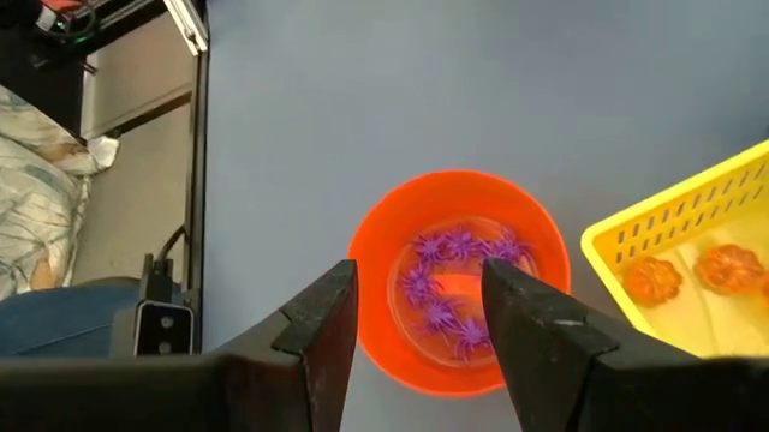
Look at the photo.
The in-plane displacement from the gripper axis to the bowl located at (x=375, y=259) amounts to 1.5 centimeters left and 5.5 centimeters down.
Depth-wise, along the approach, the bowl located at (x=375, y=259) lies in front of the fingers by 12.3 centimeters.
